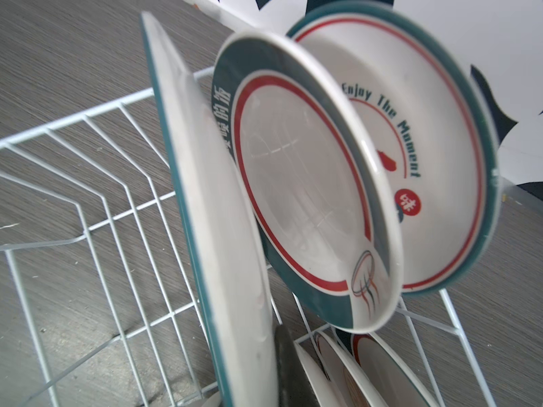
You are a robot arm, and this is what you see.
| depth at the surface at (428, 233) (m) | 0.140 |
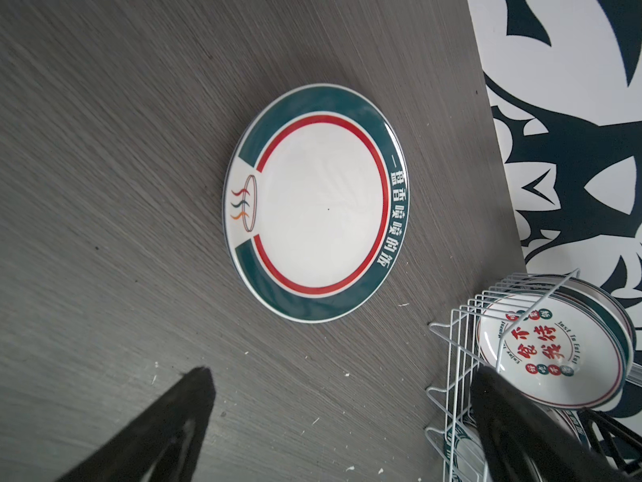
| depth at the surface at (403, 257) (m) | 0.356 |
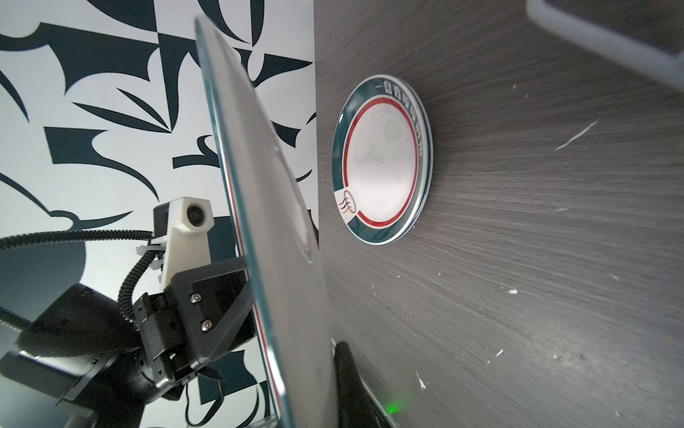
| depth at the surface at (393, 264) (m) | 0.346 |
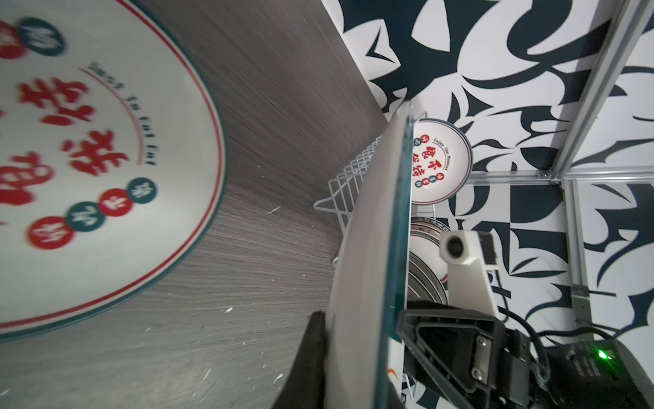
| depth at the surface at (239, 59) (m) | 0.256 |
